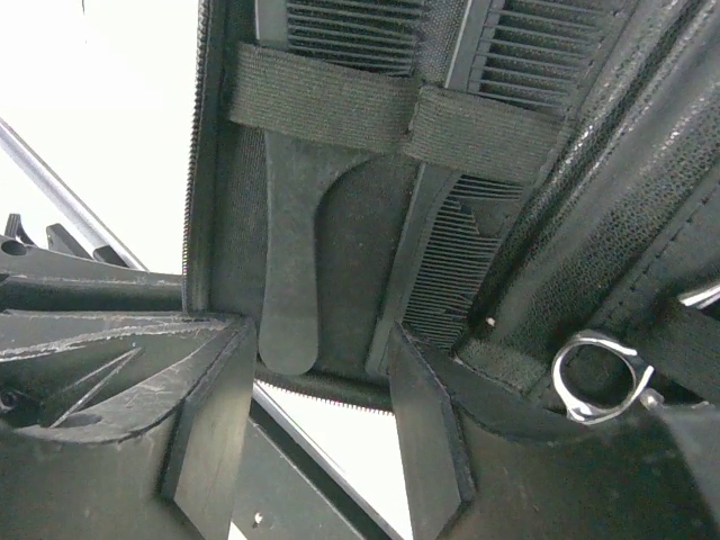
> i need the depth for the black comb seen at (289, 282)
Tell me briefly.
Around 157 mm.
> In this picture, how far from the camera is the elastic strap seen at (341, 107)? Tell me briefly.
123 mm or so.
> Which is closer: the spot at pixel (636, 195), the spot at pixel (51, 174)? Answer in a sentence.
The spot at pixel (636, 195) is closer to the camera.
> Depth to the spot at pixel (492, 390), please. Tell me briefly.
Approximately 107 mm.
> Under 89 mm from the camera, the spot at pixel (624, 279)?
No
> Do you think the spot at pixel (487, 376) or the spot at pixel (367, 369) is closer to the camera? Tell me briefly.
Looks like the spot at pixel (487, 376).
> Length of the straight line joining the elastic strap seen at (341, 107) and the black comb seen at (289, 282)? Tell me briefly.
Around 59 mm.
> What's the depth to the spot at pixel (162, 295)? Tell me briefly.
Somewhere near 163 mm.
